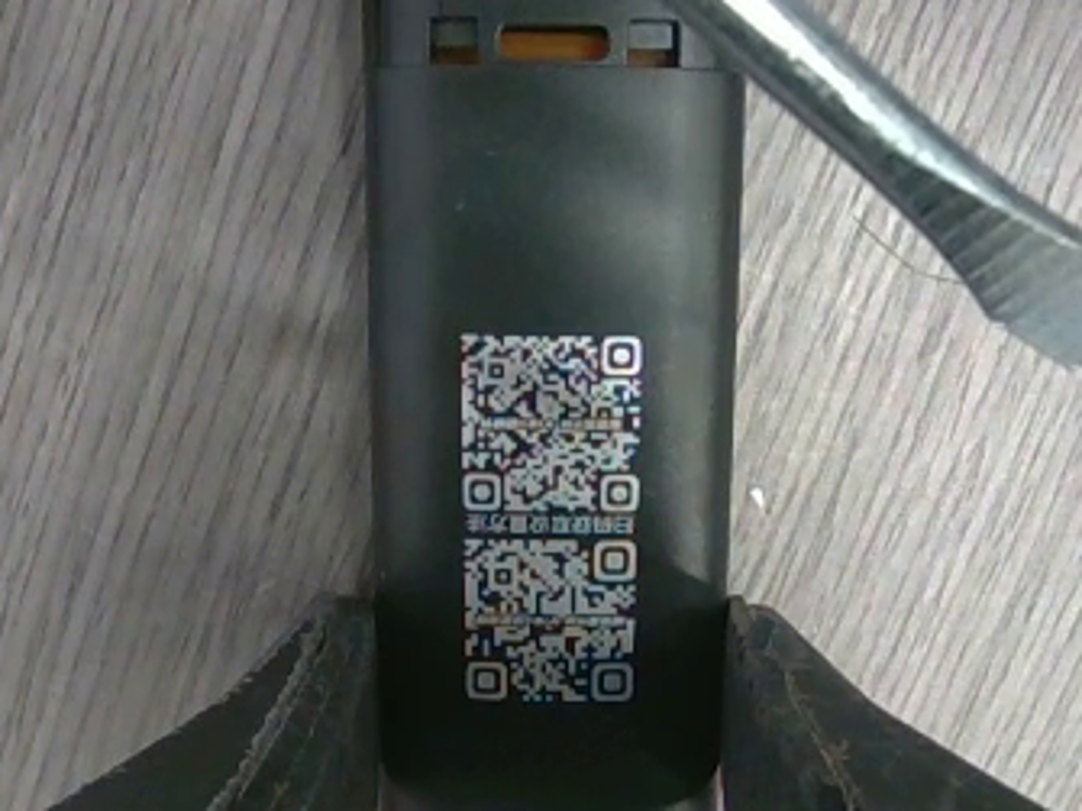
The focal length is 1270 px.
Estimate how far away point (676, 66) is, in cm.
12.7
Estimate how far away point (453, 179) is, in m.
0.13
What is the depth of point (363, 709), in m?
0.12
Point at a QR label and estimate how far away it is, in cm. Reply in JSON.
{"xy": [553, 402], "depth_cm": 13.2}
